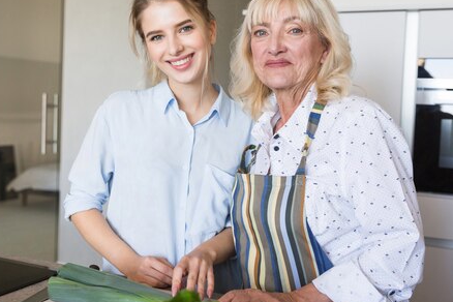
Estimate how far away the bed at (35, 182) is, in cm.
370.3
